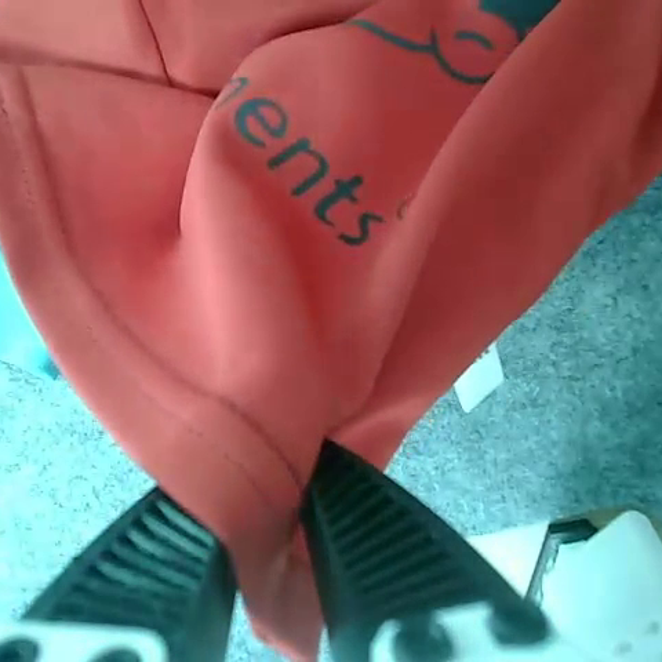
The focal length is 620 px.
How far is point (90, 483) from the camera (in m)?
0.234
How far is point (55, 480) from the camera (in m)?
0.235
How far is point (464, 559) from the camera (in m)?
0.089
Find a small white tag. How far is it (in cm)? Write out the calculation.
Position in the image: (482, 378)
Edges: (459, 400), (499, 360)
Size in the image = √((499 − 459)² + (400 − 360)²) = 57 px
Physical size ≈ 1.9 cm
Depth = focal length × physical size ÷ size in the image = 620 × 1.9 ÷ 57 = 20.7 cm
